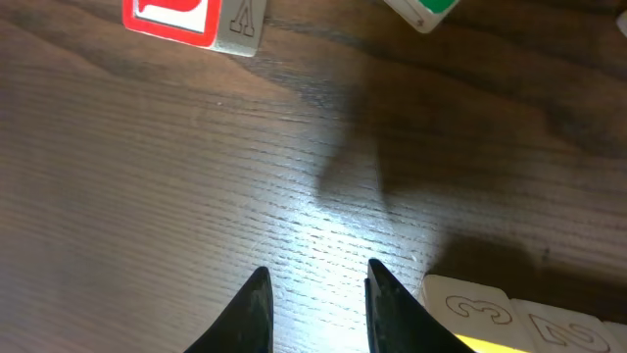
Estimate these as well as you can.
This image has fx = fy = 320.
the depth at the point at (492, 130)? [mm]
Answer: Roughly 103 mm.
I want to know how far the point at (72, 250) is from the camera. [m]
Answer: Roughly 0.164 m.
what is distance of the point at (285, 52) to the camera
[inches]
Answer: Roughly 4.4 in.
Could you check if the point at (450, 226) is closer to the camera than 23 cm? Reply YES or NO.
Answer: YES.
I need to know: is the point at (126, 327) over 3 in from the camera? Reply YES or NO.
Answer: YES.
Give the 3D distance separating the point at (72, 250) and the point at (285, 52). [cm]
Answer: Roughly 15.1 cm.
